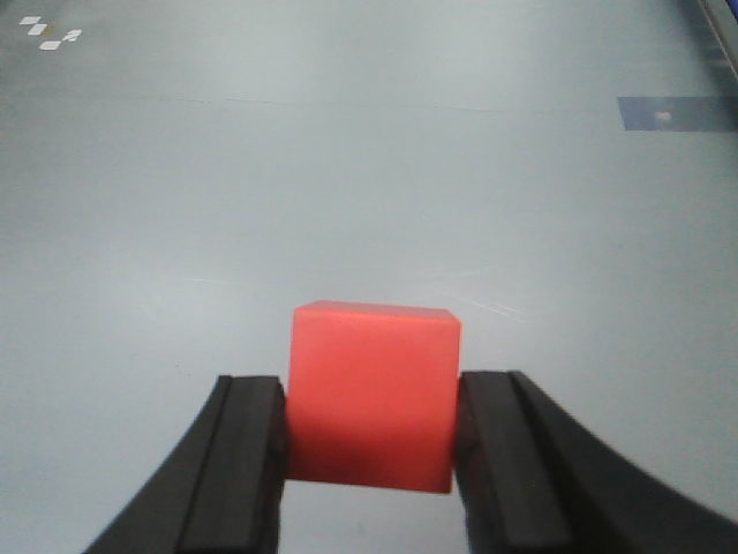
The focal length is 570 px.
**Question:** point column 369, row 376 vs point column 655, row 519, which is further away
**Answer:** It would be point column 369, row 376.

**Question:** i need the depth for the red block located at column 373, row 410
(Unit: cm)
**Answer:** That's 10.4 cm.

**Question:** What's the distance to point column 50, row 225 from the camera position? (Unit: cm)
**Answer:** It's 130.6 cm away.

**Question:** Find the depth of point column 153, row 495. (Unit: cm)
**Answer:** Close to 7.8 cm.

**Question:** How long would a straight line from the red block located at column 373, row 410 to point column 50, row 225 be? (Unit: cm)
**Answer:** roughly 140.8 cm

